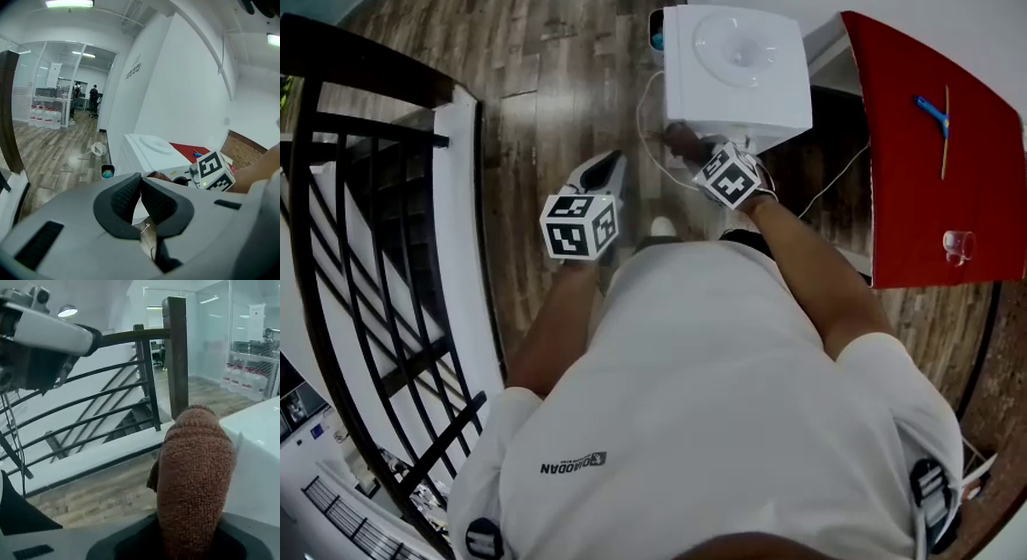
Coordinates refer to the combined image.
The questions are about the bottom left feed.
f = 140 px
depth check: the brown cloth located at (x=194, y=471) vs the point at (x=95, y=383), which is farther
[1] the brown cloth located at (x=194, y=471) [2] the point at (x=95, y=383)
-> 2
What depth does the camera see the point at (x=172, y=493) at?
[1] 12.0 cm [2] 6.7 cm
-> 2
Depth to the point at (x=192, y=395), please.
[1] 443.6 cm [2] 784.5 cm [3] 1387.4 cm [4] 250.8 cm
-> 4
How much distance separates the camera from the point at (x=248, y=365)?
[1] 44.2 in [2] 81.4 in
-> 2
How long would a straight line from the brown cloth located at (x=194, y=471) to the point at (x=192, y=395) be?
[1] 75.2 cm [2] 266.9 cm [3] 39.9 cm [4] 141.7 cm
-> 2
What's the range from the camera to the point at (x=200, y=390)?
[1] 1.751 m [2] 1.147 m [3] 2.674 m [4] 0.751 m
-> 3
